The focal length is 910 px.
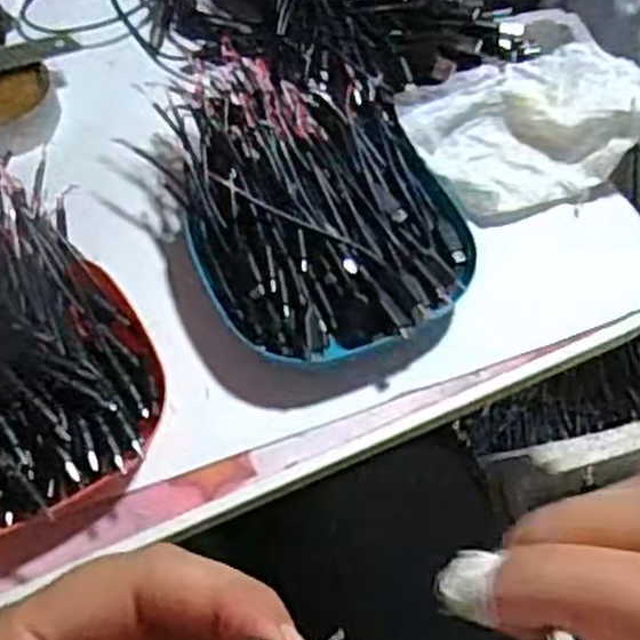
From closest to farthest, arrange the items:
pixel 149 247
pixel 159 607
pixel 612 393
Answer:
1. pixel 159 607
2. pixel 149 247
3. pixel 612 393

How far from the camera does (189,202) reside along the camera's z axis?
48.5 cm

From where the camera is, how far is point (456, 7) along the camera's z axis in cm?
54.9

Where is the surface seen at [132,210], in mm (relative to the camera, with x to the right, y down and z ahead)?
(-109, -63, 520)

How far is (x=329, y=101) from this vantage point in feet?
1.671

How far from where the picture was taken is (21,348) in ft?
1.359

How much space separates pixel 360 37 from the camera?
0.537 meters

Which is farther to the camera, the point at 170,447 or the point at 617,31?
the point at 617,31

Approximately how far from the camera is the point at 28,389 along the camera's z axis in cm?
40.2

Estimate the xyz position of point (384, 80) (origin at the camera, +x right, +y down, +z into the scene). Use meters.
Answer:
(0.037, -0.137, 0.518)

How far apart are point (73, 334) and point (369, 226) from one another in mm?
158

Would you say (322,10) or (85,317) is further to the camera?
(322,10)

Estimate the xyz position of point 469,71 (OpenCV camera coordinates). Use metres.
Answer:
(0.085, -0.141, 0.516)

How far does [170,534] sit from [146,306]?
0.122 metres

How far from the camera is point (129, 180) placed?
0.533 metres

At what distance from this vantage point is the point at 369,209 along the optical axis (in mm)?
474

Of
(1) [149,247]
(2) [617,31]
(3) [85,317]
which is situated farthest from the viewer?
(2) [617,31]

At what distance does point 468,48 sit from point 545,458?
12.39 inches

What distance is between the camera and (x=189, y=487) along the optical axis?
0.438 m

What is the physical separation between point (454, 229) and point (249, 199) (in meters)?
0.109

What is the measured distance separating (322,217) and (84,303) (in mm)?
129

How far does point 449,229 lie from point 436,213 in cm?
1.1

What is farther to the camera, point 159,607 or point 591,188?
point 591,188
